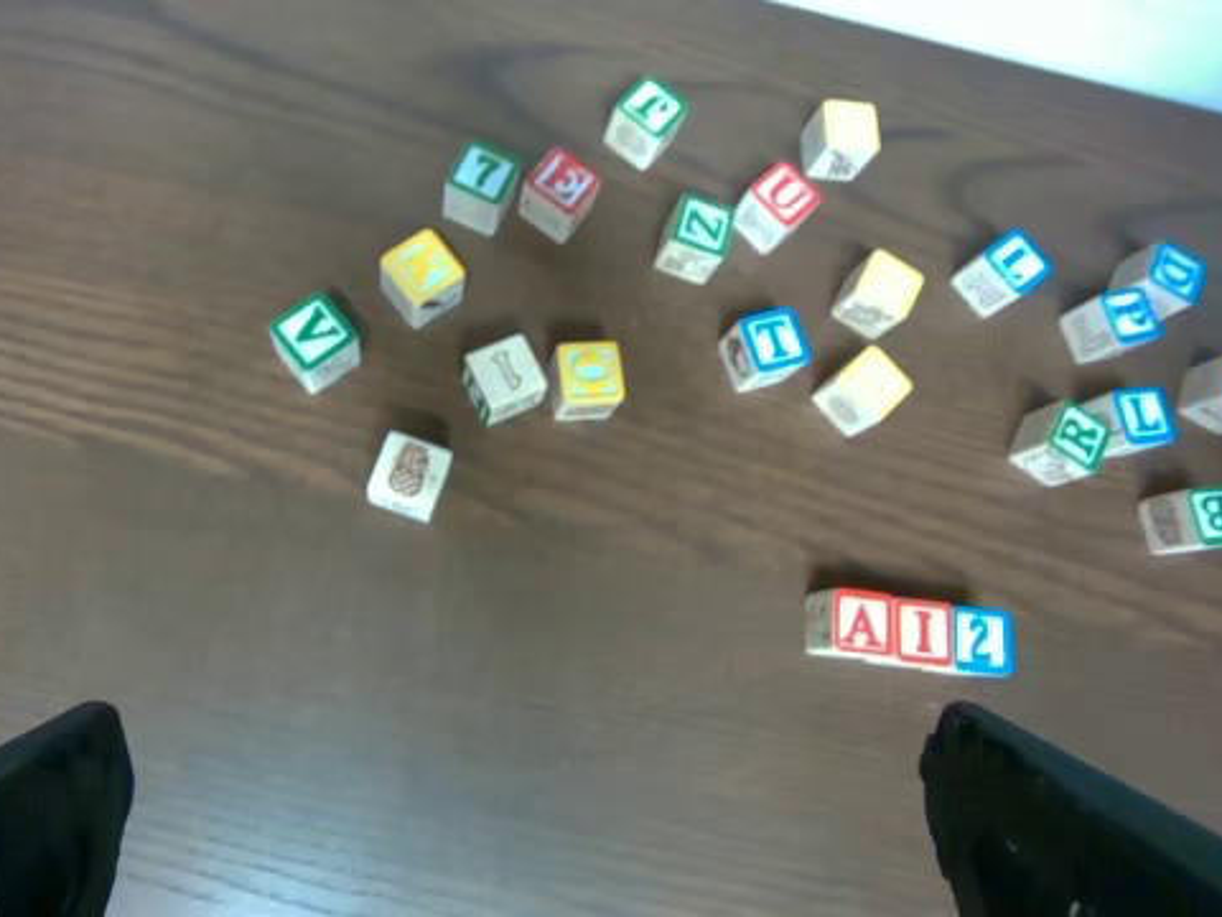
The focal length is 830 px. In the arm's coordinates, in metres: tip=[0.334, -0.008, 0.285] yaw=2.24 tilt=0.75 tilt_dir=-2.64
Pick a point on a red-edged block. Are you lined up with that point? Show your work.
Red-edged block: at (925, 620)
Going straight down, the gripper lands at: (415, 712)
Offset right in the image ≈ 0.234 m
Offset up in the image ≈ 0.042 m
Image right, in the arm's axes = (cos(yaw), sin(yaw)) = (cos(2.24), sin(2.24)) = (-0.620, 0.784)
Image up, in the arm's axes = (-sin(yaw), cos(yaw)) = (-0.784, -0.620)
Move = offset right × image right + offset up × image up = 0.234 × (-0.620, 0.784) + 0.042 × (-0.784, -0.620) = (-0.178, 0.157) m
New position = tip + move = (0.334, -0.008) + (-0.178, 0.157) = (0.156, 0.149) m
Length of the move = √((-0.178)² + 0.157²) = 0.237 m
Lined up (within 0.02 m)? 0.237 ≥ 0.02, so no
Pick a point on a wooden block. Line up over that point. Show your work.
Wooden block: at (647, 115)
Going straight down, the gripper lands at: (415, 712)
Offset right in the image ≈ 0.107 m
Offset up in the image ≈ 0.302 m
Image right, in the arm's axes = (cos(yaw), sin(yaw)) = (cos(2.24), sin(2.24)) = (-0.620, 0.784)
Image up, in the arm's axes = (-sin(yaw), cos(yaw)) = (-0.784, -0.620)
Move = offset right × image right + offset up × image up = 0.107 × (-0.620, 0.784) + 0.302 × (-0.784, -0.620) = (-0.303, -0.103) m
New position = tip + move = (0.334, -0.008) + (-0.303, -0.103) = (0.031, -0.111) m
Length of the move = √((-0.303)² + (-0.103)²) = 0.320 m
Lined up already (within 0.02 m)? 0.320 ≥ 0.02, so no
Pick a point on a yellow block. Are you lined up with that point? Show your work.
Yellow block: at (421, 266)
Going straight down, the gripper lands at: (415, 712)
Offset right in the image ≈ -0.007 m
Offset up in the image ≈ 0.204 m
Image right, in the arm's axes = (cos(yaw), sin(yaw)) = (cos(2.24), sin(2.24)) = (-0.620, 0.784)
Image up, in the arm's axes = (-sin(yaw), cos(yaw)) = (-0.784, -0.620)
Move = offset right × image right + offset up × image up = -0.007 × (-0.620, 0.784) + 0.204 × (-0.784, -0.620) = (-0.156, -0.132) m
New position = tip + move = (0.334, -0.008) + (-0.156, -0.132) = (0.178, -0.140) m
Length of the move = √((-0.156)² + (-0.132)²) = 0.204 m
Lined up (within 0.02 m)? 0.204 ≥ 0.02, so no
